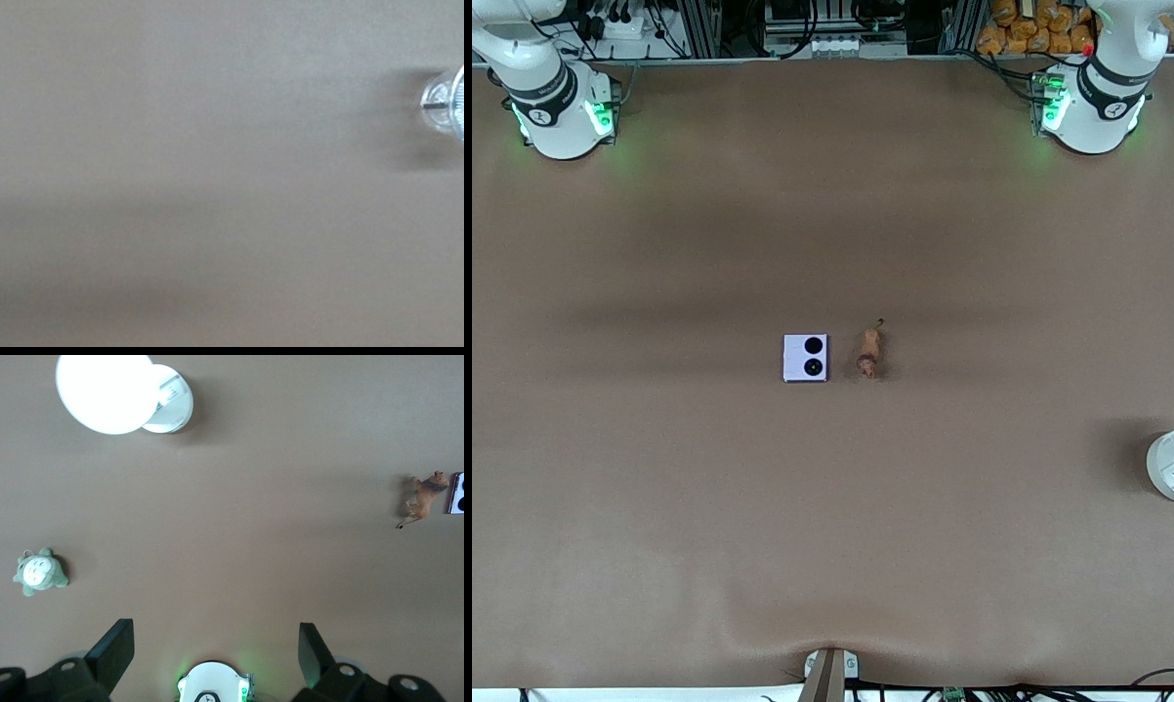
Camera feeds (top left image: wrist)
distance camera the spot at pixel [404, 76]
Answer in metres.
Depth: 0.605 metres.
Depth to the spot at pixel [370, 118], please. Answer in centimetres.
61.0 centimetres, roughly.
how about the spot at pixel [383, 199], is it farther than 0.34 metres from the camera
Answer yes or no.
yes
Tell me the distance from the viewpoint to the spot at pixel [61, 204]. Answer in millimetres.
Close to 623 millimetres.
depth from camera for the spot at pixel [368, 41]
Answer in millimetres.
The depth is 603 millimetres.
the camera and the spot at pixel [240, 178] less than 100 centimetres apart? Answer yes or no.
yes
